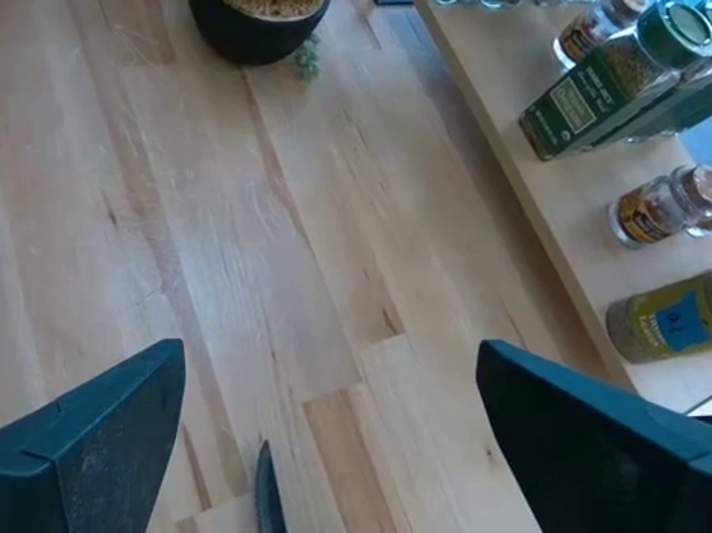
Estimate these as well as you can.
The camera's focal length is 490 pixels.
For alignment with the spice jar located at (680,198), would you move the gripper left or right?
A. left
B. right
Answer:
B.
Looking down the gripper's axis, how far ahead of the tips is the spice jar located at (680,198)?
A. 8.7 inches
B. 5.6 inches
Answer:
A.
